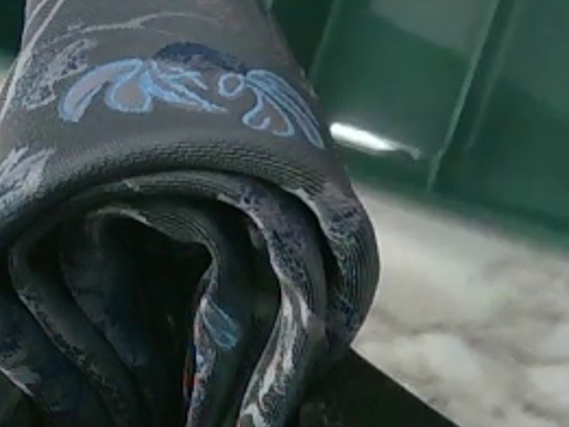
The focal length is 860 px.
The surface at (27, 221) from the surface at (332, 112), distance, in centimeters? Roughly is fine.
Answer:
I get 23 cm.
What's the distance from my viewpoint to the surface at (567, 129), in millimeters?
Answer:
That's 283 mm.
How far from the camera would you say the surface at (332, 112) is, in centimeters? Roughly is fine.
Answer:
The camera is 30 cm from the surface at (332, 112).
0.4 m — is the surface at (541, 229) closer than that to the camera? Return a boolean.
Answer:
true
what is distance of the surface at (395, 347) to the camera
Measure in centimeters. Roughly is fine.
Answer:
30 cm, roughly.
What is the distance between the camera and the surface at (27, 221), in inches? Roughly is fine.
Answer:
About 3 in.
